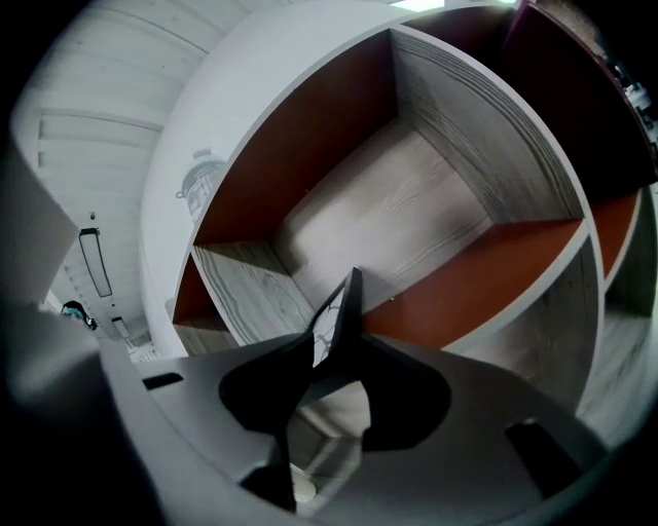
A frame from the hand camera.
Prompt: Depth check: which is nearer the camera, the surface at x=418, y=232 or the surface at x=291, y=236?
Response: surface at x=418, y=232

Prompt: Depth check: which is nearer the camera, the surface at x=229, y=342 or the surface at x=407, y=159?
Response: surface at x=407, y=159

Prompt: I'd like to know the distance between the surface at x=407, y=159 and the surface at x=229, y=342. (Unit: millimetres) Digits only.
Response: 559

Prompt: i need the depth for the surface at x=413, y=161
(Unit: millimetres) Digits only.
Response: 172

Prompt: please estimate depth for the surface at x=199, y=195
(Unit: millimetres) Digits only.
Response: 174

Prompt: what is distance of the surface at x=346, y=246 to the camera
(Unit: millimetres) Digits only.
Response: 223

